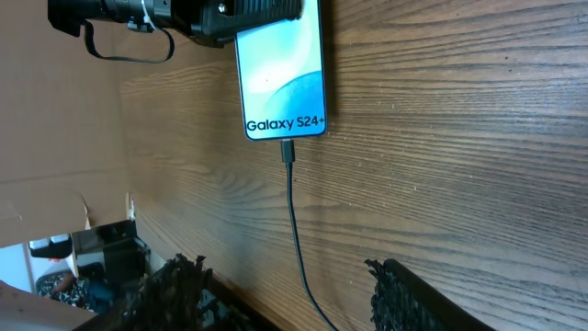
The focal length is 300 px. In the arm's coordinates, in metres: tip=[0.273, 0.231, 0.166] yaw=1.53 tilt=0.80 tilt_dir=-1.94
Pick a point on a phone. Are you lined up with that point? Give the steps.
Phone: at (280, 63)
Where the gripper would land if lowered straight down: (459, 180)
Error right in the image ≈ -0.136 m
Error up in the image ≈ 0.088 m
Image right, in the arm's axes = (cos(yaw), sin(yaw)) = (cos(1.53), sin(1.53)) = (0.041, 0.999)
Image up, in the arm's axes = (-sin(yaw), cos(yaw)) = (-0.999, 0.041)
Move = error right × image right + error up × image up = -0.136 × (0.041, 0.999) + 0.088 × (-0.999, 0.041) = (-0.093, -0.132) m
Target = tip + move = (0.273, 0.231) + (-0.093, -0.132) = (0.180, 0.099) m
Length of the move = √((-0.093)² + (-0.132)²) = 0.161 m
Lined up (within 0.02 m)? 0.161 ≥ 0.02, so no
